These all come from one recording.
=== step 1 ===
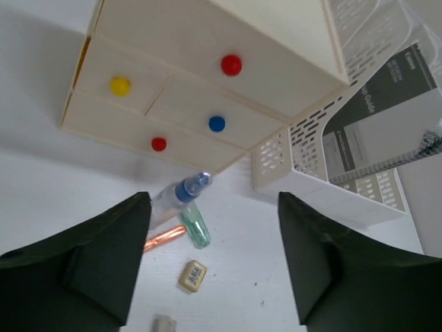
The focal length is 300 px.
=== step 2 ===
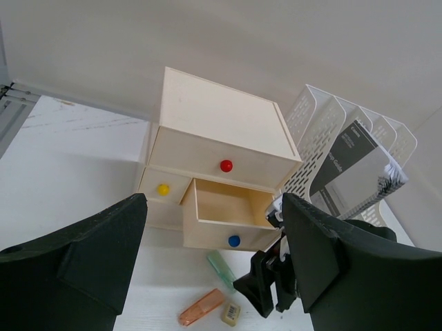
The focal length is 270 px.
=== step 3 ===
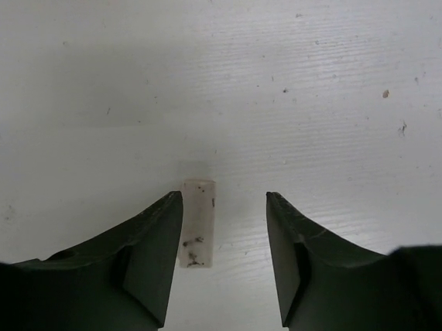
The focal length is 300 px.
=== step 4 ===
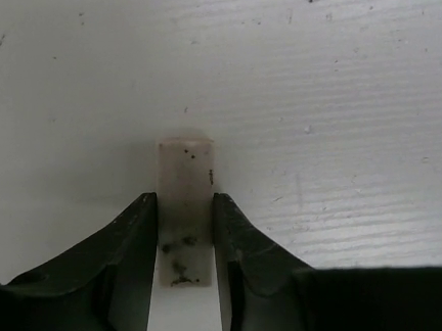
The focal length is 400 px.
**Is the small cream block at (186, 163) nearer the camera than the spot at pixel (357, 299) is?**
no

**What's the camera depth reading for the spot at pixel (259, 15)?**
14.1 centimetres

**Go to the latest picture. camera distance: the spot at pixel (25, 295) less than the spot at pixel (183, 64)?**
yes

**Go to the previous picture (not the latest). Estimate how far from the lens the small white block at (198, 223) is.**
18.4 centimetres

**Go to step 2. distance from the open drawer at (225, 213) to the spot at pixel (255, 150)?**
15.4 centimetres

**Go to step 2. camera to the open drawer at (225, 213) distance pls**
49.8 centimetres

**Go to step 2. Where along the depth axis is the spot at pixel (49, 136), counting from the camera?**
56.5 centimetres

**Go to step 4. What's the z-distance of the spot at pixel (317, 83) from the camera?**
14.7 centimetres

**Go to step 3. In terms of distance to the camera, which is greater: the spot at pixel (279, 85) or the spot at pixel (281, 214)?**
the spot at pixel (279, 85)

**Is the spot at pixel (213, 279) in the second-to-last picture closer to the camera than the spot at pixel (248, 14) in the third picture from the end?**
yes

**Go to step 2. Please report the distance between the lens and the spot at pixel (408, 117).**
85.3 centimetres

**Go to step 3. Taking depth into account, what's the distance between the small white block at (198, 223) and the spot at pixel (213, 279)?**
4.3 centimetres

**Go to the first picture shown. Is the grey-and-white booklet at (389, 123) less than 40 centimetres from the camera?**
no

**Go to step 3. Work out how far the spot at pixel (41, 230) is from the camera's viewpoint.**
18.8 centimetres

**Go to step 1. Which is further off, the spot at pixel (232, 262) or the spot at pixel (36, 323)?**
the spot at pixel (232, 262)

